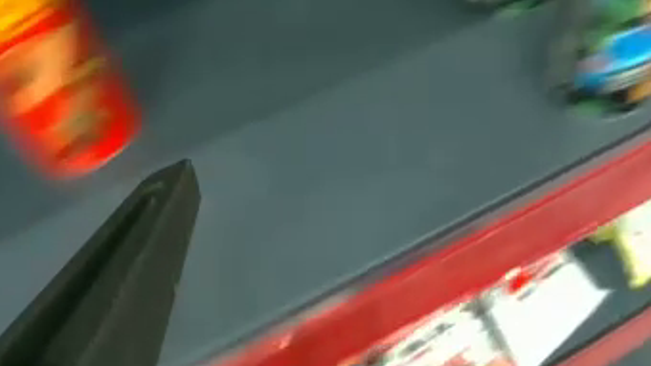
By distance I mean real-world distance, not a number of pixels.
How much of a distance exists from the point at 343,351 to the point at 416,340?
0.375 m

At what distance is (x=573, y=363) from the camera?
0.706 metres

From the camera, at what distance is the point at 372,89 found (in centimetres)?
43.2

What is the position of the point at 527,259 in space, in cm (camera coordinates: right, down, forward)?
(12.5, 4.7, 37.1)

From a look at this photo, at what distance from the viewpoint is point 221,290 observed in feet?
1.189

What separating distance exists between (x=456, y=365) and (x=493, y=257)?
0.377 metres

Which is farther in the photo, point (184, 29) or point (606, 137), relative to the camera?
point (184, 29)

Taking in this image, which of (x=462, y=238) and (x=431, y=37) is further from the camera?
(x=431, y=37)

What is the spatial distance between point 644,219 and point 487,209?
1.648ft

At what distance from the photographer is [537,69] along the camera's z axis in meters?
0.411

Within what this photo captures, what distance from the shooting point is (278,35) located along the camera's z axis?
484 millimetres

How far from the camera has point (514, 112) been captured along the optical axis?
0.392 metres

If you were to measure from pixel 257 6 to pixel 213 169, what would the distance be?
0.160 m

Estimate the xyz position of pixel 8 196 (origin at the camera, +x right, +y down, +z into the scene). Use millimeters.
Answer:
(-207, 10, 443)

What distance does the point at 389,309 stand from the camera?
0.350 m

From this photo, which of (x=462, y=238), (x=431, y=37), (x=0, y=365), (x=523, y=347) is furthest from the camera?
(x=523, y=347)

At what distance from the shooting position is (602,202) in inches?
14.63
